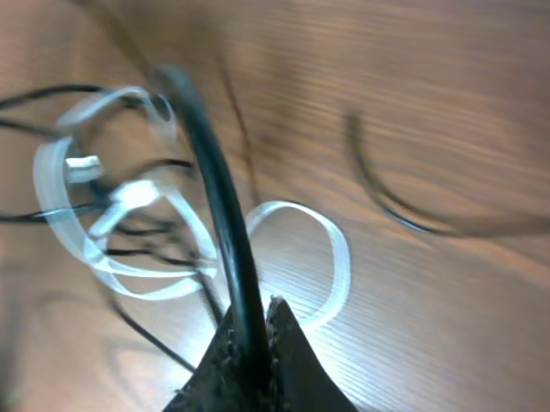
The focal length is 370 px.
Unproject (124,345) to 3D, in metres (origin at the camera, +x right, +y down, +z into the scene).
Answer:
(-0.161, 0.148, 0.385)

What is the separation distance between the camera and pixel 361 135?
1.067 feet

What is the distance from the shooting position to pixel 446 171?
0.303m

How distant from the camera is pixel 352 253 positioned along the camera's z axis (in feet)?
1.050

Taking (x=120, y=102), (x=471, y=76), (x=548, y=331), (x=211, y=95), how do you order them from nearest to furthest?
1. (x=548, y=331)
2. (x=471, y=76)
3. (x=211, y=95)
4. (x=120, y=102)

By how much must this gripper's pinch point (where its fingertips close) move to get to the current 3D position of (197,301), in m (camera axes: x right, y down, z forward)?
(-0.070, 0.060, 0.267)

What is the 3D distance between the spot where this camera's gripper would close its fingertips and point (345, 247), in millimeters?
237

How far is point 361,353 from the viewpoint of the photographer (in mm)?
312

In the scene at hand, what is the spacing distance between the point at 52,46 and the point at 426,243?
19.36 inches

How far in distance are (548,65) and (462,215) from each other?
4.96 inches

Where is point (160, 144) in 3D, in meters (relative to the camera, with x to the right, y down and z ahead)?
(-0.122, -0.065, 0.389)

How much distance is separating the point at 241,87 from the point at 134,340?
283 mm

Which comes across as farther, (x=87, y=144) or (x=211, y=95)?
(x=87, y=144)

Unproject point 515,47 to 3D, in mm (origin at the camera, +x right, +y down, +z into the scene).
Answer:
(183, -122, 295)

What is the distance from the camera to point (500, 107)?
29.5 cm

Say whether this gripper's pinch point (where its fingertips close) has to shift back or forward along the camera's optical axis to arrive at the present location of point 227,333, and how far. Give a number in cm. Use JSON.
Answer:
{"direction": "back", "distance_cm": 1.9}

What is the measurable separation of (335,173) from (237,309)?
0.255m

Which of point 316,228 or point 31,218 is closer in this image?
point 316,228

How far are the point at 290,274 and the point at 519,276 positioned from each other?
17.3 cm

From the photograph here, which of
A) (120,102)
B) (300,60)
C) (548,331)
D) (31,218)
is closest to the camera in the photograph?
(548,331)

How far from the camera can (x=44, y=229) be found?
1.423 ft

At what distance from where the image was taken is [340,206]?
0.326 m

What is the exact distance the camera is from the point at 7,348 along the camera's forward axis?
440 millimetres

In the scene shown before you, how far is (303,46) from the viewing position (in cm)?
34.8

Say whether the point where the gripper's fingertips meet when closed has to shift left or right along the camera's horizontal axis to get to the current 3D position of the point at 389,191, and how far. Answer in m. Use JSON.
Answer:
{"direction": "right", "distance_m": 0.100}

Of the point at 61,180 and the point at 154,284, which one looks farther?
the point at 61,180

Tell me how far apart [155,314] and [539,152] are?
363 millimetres
